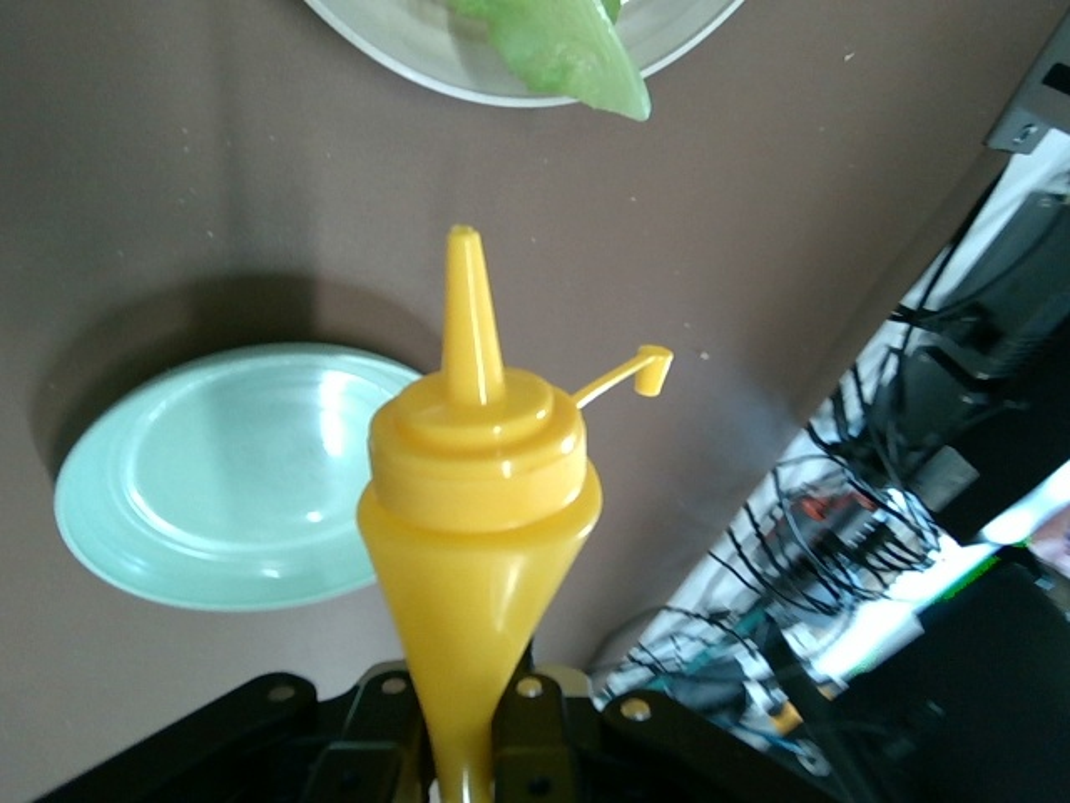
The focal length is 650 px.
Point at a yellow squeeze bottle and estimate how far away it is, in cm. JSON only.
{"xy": [480, 502], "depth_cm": 9.3}
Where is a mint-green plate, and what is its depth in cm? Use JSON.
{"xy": [209, 492], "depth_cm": 33.4}
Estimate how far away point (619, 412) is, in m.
0.43
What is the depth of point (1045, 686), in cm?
59.5
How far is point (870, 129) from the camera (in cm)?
33.0
